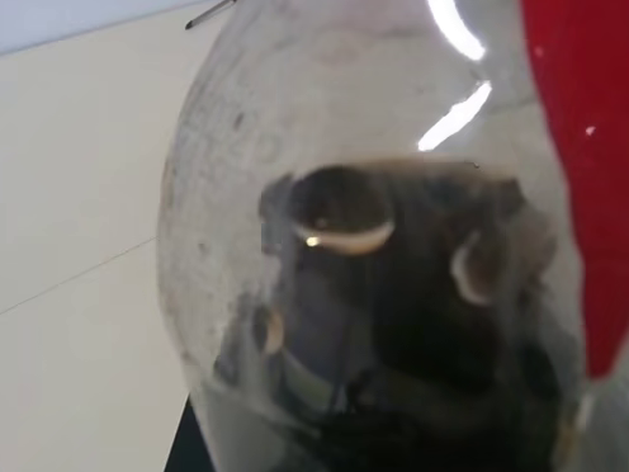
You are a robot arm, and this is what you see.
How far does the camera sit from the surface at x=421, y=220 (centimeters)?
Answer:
around 19.9 centimeters
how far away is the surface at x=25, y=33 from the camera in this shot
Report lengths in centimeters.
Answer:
around 56.3 centimeters
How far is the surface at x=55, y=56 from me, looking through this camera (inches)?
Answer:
around 21.0 inches
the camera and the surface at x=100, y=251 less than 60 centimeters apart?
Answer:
yep
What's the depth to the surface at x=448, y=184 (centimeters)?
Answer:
around 21.6 centimeters
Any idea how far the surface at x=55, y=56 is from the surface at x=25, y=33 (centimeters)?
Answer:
around 6.6 centimeters
